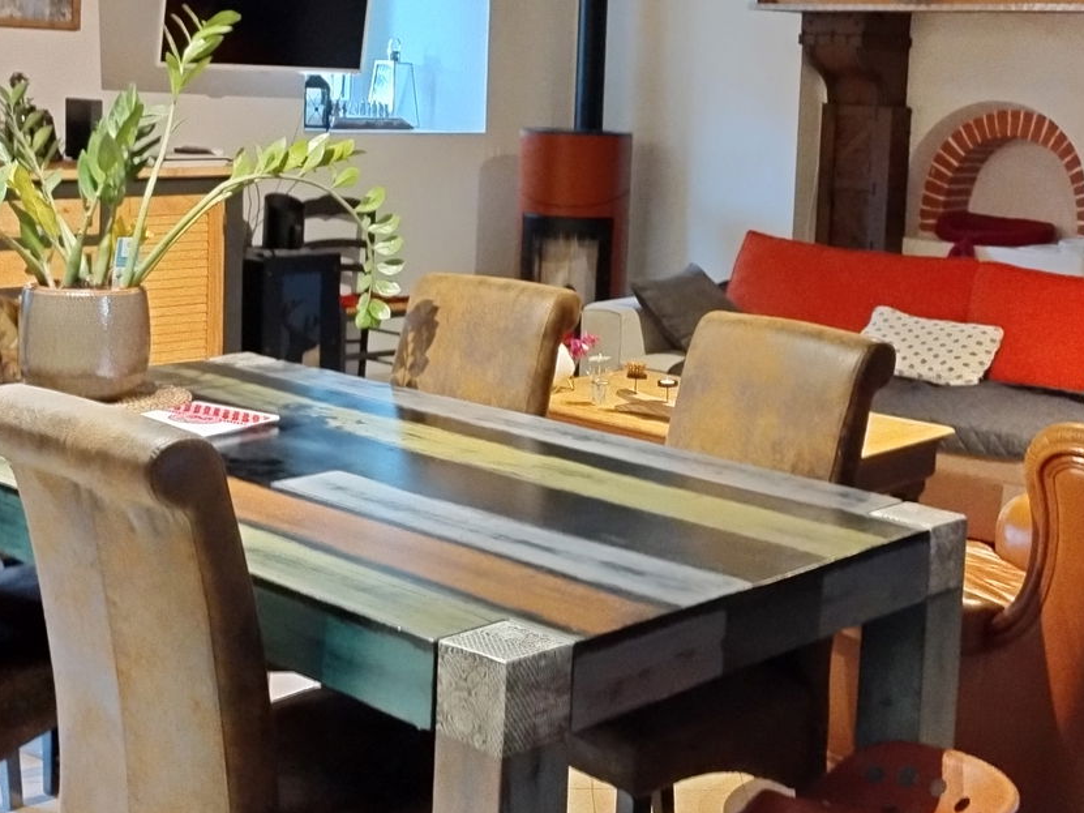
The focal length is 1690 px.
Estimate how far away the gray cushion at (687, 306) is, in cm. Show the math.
Edge pixels: (647, 323), (723, 285)
Real size ≈ 32.0 cm
Apparent size = sqrt((723 - 647)^2 + (323 - 285)^2) = 85 px
Distance from the camera = focal length * real size / apparent size = 1690 * 32.0 / 85 = 636.2 cm
